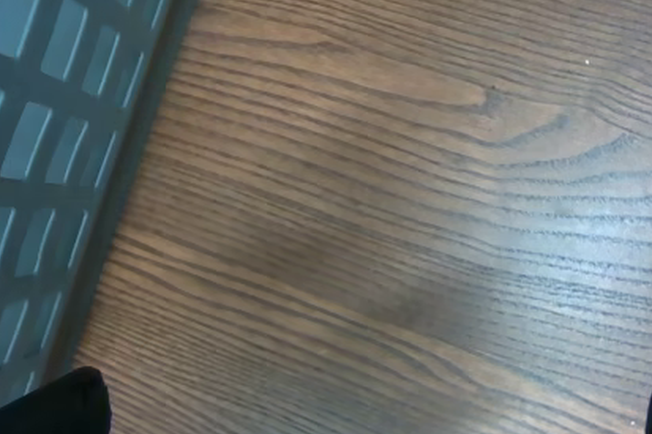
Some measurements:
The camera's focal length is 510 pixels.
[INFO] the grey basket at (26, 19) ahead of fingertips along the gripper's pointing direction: 3.6 in.
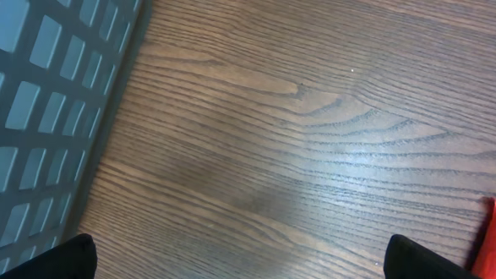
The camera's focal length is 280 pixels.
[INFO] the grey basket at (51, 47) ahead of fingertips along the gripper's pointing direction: 3.6 in.
